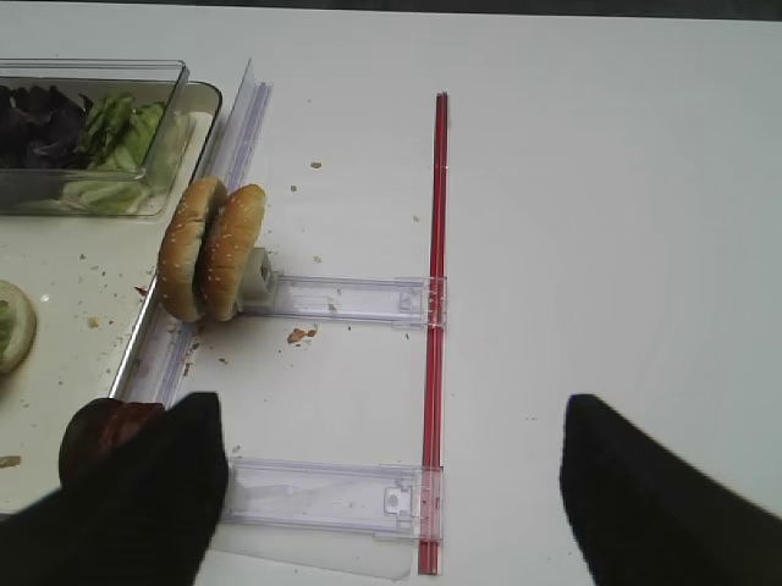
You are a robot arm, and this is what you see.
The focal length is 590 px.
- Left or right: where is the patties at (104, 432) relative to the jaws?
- left
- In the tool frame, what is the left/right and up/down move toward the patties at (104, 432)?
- 0.14 metres to the left, then 0.10 metres down
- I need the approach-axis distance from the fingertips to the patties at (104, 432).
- approximately 0.14 metres
